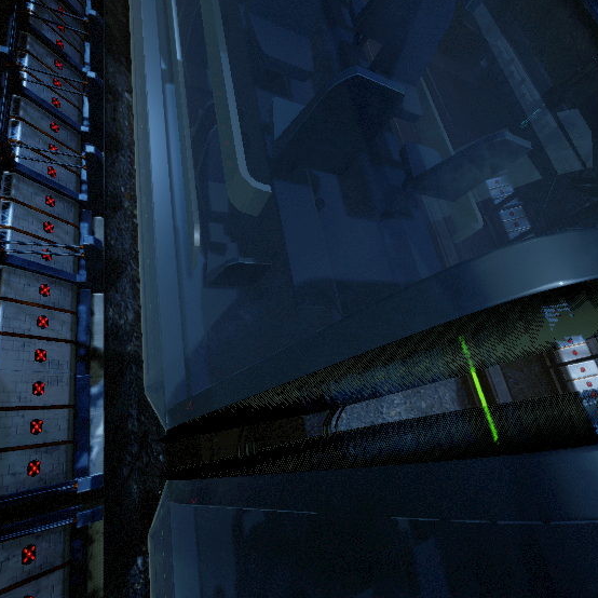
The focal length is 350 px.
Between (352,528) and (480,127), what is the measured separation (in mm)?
14696

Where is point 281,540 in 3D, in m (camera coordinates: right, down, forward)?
(-0.16, 2.30, 3.26)

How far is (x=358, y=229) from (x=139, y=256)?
4357 mm

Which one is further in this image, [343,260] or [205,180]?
[205,180]

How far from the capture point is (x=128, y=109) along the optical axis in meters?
6.92

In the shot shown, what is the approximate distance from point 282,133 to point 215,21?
3.48ft

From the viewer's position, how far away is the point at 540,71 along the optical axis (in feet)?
70.0

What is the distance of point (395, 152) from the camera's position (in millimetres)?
3359

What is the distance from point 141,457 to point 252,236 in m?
3.32

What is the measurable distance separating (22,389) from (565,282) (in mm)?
4406

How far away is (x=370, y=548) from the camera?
3592 mm

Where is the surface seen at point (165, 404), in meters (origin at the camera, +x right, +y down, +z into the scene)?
(-0.99, 0.79, 2.62)

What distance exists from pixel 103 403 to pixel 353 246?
3.55 m

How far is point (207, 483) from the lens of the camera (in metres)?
1.82

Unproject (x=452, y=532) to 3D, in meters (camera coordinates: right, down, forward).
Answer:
(1.00, 1.51, 2.16)

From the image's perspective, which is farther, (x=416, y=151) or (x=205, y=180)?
(x=205, y=180)

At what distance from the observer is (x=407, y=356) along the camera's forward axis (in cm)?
133

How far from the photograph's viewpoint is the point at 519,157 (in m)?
2.42

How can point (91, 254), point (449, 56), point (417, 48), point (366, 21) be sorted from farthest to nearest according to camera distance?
point (449, 56)
point (91, 254)
point (366, 21)
point (417, 48)

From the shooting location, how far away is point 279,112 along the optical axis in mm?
2281

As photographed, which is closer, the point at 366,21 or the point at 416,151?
the point at 416,151

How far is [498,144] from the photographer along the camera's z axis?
2.24 m

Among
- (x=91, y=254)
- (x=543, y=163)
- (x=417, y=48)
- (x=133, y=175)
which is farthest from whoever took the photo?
(x=543, y=163)
